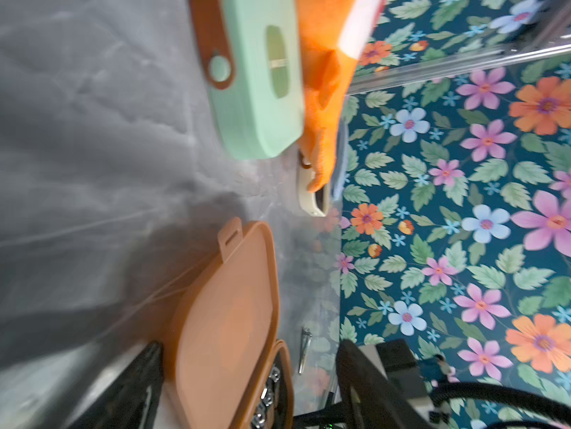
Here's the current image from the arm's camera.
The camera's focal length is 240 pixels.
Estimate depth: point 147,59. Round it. about 10 cm
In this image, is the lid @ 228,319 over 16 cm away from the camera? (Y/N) N
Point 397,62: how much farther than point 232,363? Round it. about 52 cm
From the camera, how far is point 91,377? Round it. about 8 cm
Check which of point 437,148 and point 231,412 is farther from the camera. point 437,148
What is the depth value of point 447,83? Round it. about 69 cm
